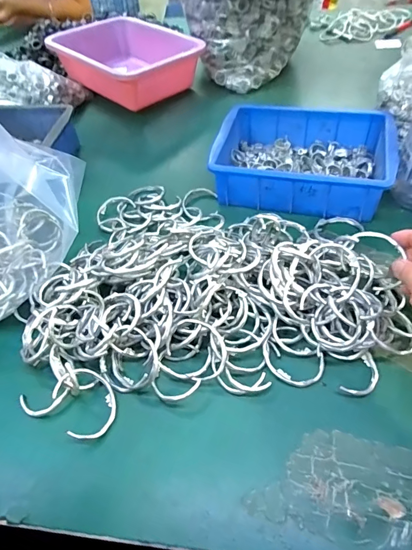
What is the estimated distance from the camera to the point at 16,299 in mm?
424

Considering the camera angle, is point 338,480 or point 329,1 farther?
point 329,1

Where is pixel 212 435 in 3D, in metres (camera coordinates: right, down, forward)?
(0.007, 0.154, 0.359)

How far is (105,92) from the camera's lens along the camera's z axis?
0.735 metres

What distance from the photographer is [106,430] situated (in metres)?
0.366

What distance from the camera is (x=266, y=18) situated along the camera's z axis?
0.722 meters

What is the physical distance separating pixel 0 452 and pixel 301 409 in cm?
29.5

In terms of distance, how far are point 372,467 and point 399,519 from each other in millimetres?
40

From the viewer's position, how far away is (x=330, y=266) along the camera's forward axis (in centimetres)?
42.9

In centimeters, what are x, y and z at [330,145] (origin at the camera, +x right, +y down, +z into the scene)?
(19.8, -20.6, 59.3)

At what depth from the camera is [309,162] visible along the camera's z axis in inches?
22.83

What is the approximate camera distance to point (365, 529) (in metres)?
0.299

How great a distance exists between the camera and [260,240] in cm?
48.3

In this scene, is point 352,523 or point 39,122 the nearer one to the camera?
point 352,523

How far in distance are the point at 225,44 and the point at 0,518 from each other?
83.0 centimetres

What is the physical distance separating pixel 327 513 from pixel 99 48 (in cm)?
97.2

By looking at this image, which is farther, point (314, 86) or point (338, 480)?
point (314, 86)

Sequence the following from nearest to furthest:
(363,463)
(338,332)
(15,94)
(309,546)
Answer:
1. (309,546)
2. (363,463)
3. (338,332)
4. (15,94)

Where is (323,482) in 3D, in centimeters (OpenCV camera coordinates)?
(10.2, 17.9, 32.3)

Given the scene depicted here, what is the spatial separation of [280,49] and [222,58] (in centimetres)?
12.1

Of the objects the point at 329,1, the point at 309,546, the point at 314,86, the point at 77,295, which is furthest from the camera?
the point at 329,1

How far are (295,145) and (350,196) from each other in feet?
0.570

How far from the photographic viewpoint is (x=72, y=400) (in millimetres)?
392
